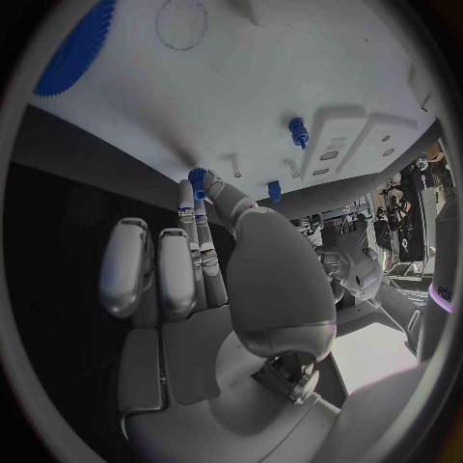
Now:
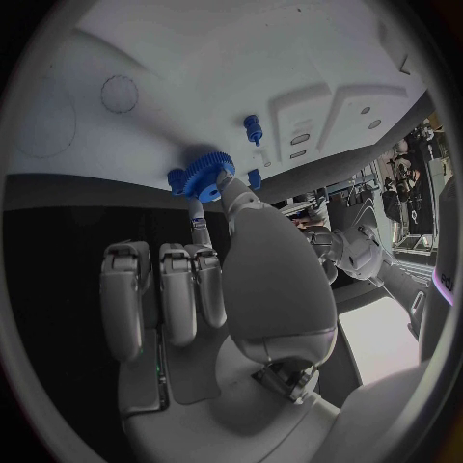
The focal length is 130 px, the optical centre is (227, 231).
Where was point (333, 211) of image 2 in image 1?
[326, 238]
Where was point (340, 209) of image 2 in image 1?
[334, 236]
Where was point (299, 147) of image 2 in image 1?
[325, 164]
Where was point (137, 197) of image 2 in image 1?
[142, 187]
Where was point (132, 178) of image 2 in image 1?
[145, 157]
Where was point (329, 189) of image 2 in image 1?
[324, 216]
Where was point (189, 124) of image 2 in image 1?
[239, 103]
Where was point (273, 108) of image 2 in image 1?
[319, 117]
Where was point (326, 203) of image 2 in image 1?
[320, 229]
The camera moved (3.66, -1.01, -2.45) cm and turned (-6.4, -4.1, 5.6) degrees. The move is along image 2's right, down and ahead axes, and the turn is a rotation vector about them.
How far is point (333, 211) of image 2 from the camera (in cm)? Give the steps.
In image 1: (326, 238)
Lens distortion: too large to triangulate
Depth ≈ 109.4 cm
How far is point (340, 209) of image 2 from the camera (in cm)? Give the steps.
In image 1: (334, 236)
Lens distortion: too large to triangulate
Depth ≈ 103.7 cm
